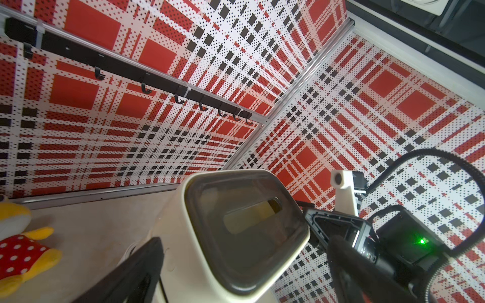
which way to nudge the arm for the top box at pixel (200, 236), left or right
Left.
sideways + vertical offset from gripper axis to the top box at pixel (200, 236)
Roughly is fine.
4 cm left, 3 cm down.
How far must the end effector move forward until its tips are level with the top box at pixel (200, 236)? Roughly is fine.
3 cm.
